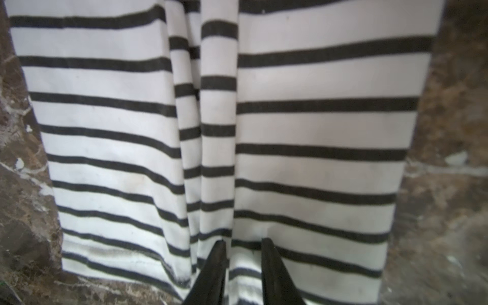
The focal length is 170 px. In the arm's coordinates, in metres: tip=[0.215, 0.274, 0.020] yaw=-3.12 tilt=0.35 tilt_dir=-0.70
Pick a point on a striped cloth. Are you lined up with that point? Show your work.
Striped cloth: at (226, 118)
Going straight down, the gripper lands at: (243, 244)
Error right in the picture: about -0.007 m
Error up in the picture: about 0.066 m
Picture right, in the arm's axes = (cos(yaw), sin(yaw)) = (cos(-3.12), sin(-3.12)) = (-1.000, -0.022)
Picture up, in the arm's axes = (-sin(yaw), cos(yaw)) = (0.022, -1.000)
Move = error right * picture right + error up * picture up = -0.007 * (-1.000, -0.022) + 0.066 * (0.022, -1.000) = (0.008, -0.066) m
Goal = tip + move = (0.215, 0.274) + (0.008, -0.066) = (0.223, 0.208) m
Length of the move = sqrt(0.008^2 + (-0.066)^2) = 0.066 m
Lined up (within 0.02 m)? 0.066 >= 0.02, so no
